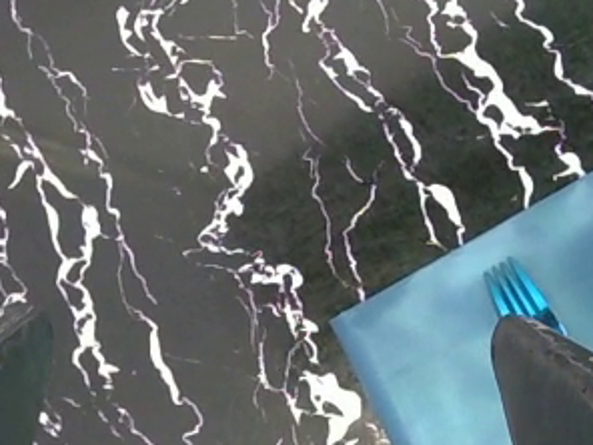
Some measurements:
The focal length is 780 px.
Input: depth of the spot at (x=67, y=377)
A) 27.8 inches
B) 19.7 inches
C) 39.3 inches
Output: B) 19.7 inches
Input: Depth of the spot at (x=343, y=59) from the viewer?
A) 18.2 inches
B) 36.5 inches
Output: A) 18.2 inches
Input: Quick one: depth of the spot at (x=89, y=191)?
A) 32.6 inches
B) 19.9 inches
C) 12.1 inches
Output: B) 19.9 inches
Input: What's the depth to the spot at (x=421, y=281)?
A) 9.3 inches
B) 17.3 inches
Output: B) 17.3 inches
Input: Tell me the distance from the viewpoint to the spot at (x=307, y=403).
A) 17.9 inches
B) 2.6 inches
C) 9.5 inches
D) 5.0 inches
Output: A) 17.9 inches
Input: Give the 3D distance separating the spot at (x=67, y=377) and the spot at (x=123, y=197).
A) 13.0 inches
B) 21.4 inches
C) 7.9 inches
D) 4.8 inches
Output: D) 4.8 inches
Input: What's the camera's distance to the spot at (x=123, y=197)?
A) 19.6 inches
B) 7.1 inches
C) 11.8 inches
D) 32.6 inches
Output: A) 19.6 inches
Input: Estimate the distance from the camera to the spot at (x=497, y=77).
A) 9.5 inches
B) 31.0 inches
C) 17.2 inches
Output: C) 17.2 inches
